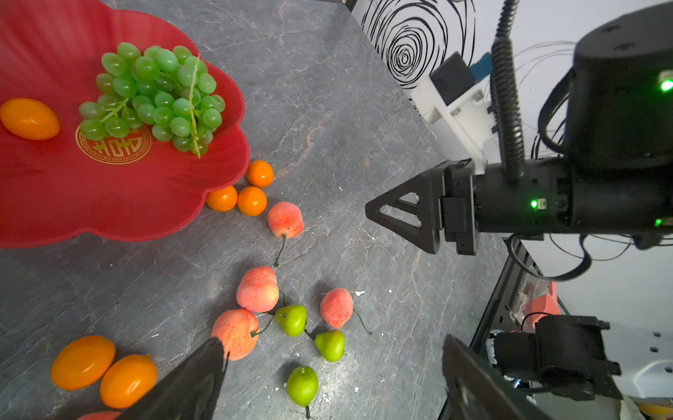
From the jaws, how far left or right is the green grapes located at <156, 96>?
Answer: left by 7.0 in
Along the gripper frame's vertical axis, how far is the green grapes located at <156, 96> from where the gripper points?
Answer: up by 3.1 in
